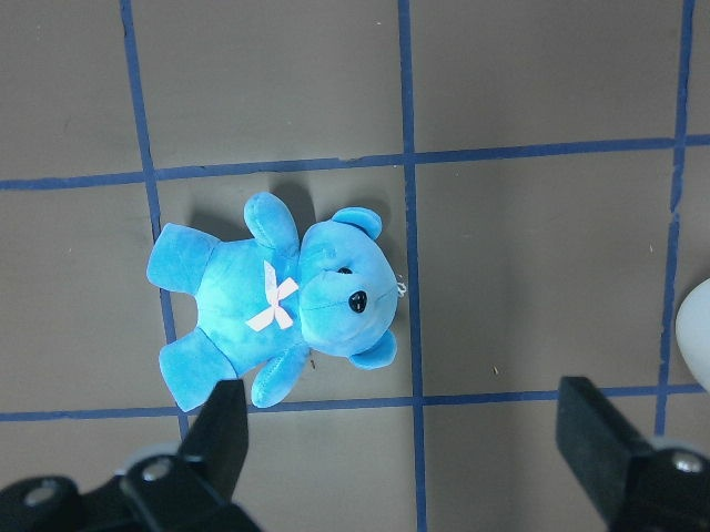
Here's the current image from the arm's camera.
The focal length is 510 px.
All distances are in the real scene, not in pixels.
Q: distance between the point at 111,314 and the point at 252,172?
0.191 m
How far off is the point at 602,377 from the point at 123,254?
0.463 m
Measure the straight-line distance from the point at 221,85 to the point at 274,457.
0.351 m
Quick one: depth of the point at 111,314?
0.484 m
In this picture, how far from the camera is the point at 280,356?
0.430 m
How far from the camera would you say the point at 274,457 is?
0.501 m
